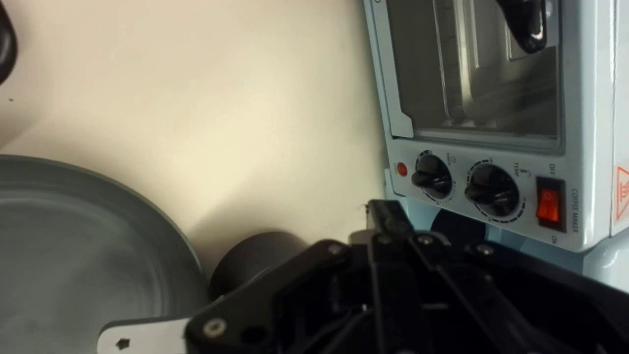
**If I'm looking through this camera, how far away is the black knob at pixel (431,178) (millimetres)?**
300 mm.

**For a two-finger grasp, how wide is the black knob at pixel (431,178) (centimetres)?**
2.8 cm.

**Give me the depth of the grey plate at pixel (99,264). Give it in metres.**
0.274 m.

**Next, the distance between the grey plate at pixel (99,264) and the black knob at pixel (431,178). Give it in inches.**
10.6 in.

